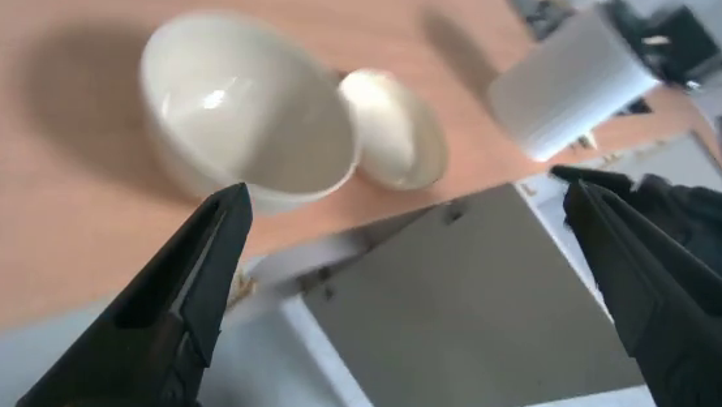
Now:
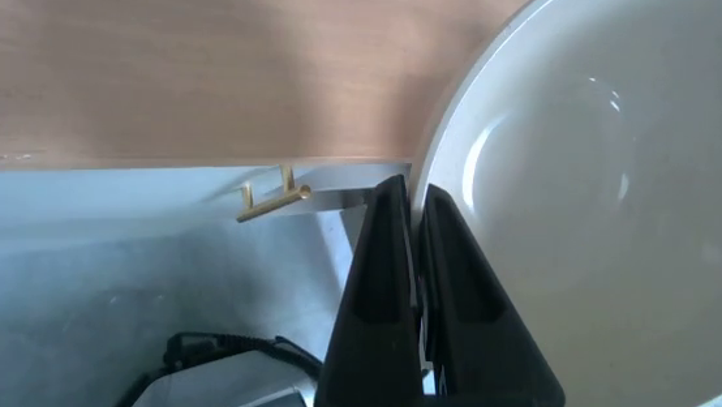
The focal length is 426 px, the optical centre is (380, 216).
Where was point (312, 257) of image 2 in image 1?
[291, 360]
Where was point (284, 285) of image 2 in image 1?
[271, 396]
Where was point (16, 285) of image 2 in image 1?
out of view
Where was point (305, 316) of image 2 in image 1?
out of view
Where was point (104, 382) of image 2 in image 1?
out of view
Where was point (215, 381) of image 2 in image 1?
out of view
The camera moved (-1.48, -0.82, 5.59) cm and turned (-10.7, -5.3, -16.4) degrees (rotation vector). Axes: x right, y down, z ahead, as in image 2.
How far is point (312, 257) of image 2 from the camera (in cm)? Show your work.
In image 1: (291, 360)
Lens distortion: small
Without the rotation = (291, 360) rotated by (10.7, 5.3, 16.4) degrees = (310, 252)
Parallax in y = 252 − 257 = -5 px, too small to triangulate
Depth by eye ≈ 106.2 cm
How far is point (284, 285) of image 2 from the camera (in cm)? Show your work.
In image 1: (271, 396)
Lens distortion: small
Without the rotation = (271, 396) rotated by (10.7, 5.3, 16.4) degrees = (284, 277)
Parallax in y = 277 − 285 = -8 px, too small to triangulate
Depth by eye ≈ 101.4 cm
